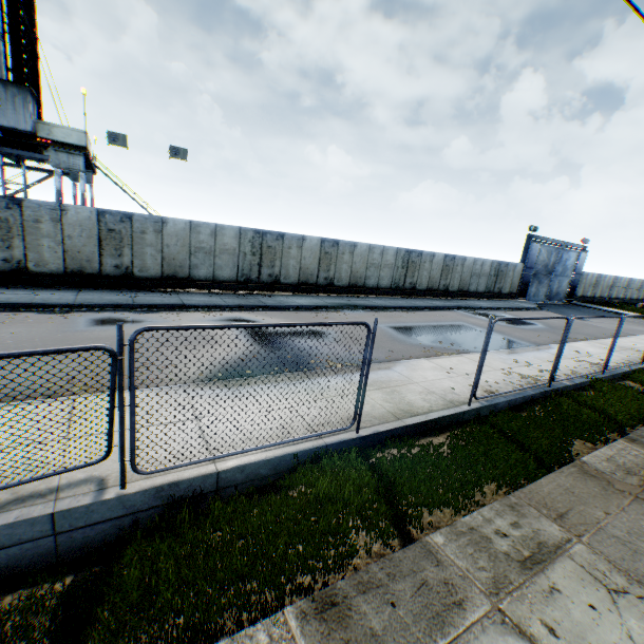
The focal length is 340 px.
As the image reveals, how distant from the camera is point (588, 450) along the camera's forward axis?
7.13 m

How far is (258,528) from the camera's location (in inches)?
164

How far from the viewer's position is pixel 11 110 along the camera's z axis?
1466cm

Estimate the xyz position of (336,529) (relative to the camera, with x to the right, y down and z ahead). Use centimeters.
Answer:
(19, 262, 427)

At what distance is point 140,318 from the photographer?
1221cm

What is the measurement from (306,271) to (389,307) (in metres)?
5.35

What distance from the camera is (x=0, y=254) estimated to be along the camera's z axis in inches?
517

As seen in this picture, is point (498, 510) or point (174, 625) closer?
point (174, 625)

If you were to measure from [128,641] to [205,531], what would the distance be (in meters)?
1.26

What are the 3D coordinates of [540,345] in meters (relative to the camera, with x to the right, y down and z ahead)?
(9.78, 1.06, 15.09)

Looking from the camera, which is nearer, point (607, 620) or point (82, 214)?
point (607, 620)

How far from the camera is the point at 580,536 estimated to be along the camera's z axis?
14.9ft

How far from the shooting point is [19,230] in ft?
43.3

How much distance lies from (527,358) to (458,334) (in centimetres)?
368

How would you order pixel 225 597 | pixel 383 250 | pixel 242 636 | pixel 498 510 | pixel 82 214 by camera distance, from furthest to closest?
pixel 383 250 → pixel 82 214 → pixel 498 510 → pixel 225 597 → pixel 242 636

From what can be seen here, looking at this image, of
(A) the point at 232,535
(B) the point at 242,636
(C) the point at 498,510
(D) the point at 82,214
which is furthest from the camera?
(D) the point at 82,214

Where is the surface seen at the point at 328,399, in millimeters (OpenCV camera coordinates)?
(161, 1717, 7488)

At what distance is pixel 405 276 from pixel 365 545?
21691mm

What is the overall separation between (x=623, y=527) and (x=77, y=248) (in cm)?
1841

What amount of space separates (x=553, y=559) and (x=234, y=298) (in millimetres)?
14970

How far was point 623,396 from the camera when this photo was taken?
10274 mm

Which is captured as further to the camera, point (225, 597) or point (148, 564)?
point (148, 564)

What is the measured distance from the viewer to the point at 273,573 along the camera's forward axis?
3.57 meters
